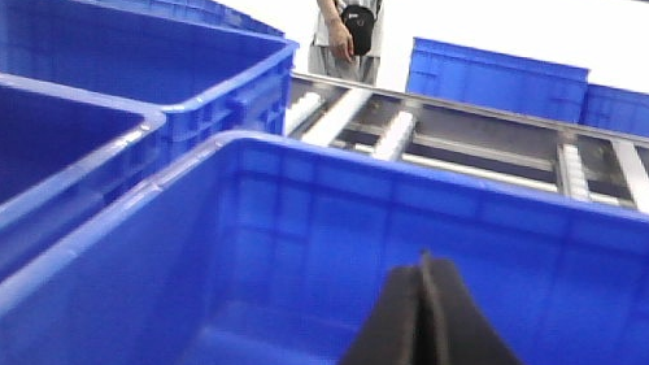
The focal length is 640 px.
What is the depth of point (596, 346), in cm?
51.9
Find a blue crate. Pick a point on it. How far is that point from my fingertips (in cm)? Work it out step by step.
Where the fingertips would meet: pixel (425, 311), depth: about 11.7 cm
Blue crate: pixel (445, 72), depth: about 156.5 cm
Forward = object depth - fingertip depth = 156.5 - 11.7 = 144.8 cm
Right of the fingertips: about 8.8 cm
Down from the fingertips: about -18.8 cm
Straight-line distance = sqrt(forward^2 + right^2 + down^2) = sqrt(144.8^2 + 8.8^2 + (-18.8)^2) = 146.3 cm
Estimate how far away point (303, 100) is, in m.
1.152
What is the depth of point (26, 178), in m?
0.561
